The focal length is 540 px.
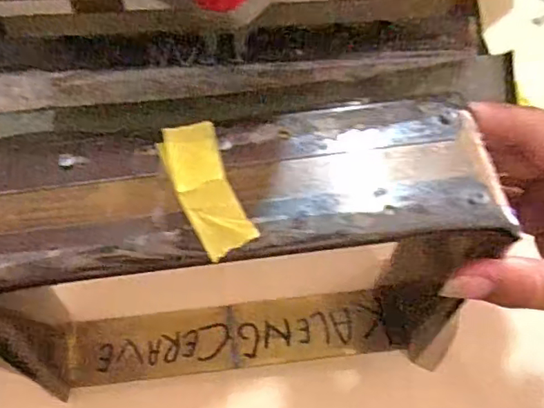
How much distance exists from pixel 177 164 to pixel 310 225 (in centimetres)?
5.9

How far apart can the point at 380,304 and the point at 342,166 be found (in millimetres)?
182

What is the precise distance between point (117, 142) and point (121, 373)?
0.18 m

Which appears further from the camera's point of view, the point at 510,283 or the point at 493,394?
the point at 493,394

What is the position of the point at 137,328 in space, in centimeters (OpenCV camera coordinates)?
(-9.3, 8.6, 35.9)

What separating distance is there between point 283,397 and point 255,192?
7.38 inches

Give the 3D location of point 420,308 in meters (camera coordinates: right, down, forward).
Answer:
(0.098, 0.070, 0.363)

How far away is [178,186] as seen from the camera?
212mm

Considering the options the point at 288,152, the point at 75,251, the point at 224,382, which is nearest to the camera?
the point at 75,251

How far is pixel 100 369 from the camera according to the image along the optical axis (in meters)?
0.34

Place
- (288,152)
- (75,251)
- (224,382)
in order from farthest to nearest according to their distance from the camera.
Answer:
1. (224,382)
2. (288,152)
3. (75,251)

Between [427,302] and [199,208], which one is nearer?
[199,208]

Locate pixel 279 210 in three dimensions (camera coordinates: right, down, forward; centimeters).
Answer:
(0.2, 0.3, 20.9)

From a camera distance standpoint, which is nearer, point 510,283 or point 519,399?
point 510,283

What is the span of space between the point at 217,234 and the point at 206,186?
0.074 feet

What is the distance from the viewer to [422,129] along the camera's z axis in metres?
0.23

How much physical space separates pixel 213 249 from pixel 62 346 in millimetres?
208

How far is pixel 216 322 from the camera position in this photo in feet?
1.19

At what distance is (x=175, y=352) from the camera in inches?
13.83

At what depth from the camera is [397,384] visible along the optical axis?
1.170ft

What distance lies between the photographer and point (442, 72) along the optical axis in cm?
36.2

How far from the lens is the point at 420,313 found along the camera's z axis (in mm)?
361

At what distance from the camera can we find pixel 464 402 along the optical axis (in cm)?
35.8
